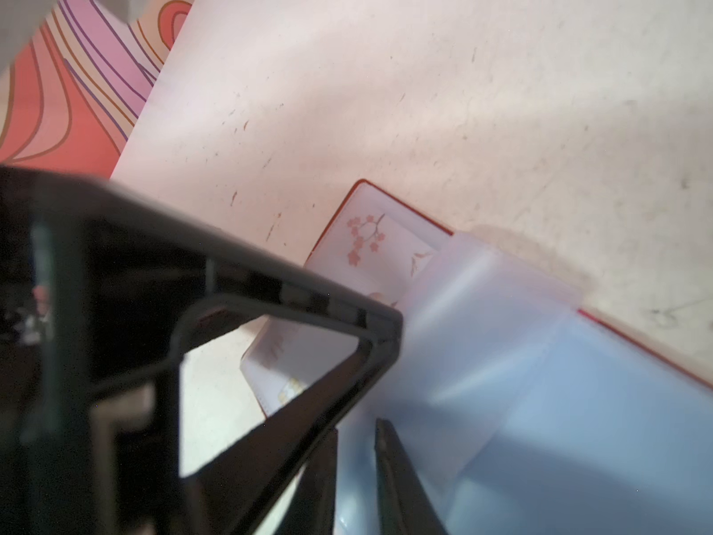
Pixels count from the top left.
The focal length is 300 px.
measured depth of the spot at (x=569, y=339) = 8 cm
measured depth of the spot at (x=440, y=307) = 10 cm
measured depth of the spot at (x=586, y=239) = 9 cm
